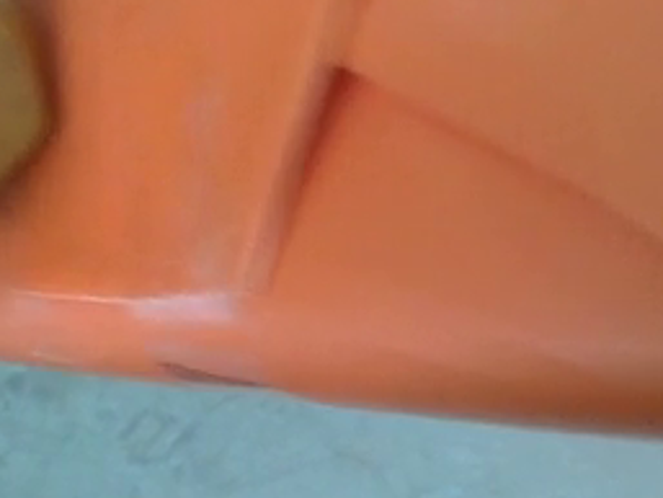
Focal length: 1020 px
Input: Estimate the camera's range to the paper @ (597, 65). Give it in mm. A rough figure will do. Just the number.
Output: 59
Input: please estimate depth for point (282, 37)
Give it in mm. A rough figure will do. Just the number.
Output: 77
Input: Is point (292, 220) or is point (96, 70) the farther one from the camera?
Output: point (96, 70)
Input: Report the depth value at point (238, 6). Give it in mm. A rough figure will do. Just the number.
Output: 82
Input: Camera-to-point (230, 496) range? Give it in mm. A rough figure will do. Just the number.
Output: 341
